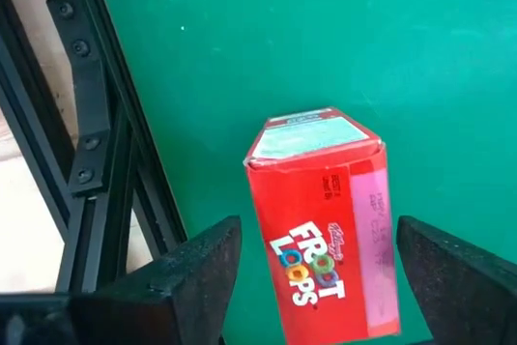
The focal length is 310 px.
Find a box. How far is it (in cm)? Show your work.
Position in the image: (315, 165)
Opposite edges: (262, 236), (390, 216)
Span in pixels = √((390 − 262)² + (236 − 216)²) = 130 px
True span ≈ 4.1 cm
Distance = focal length × true span ÷ span in pixels = 310 × 4.1 ÷ 130 = 9.8 cm
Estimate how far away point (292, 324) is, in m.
0.11
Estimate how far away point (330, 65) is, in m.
0.20
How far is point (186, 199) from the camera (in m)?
0.23
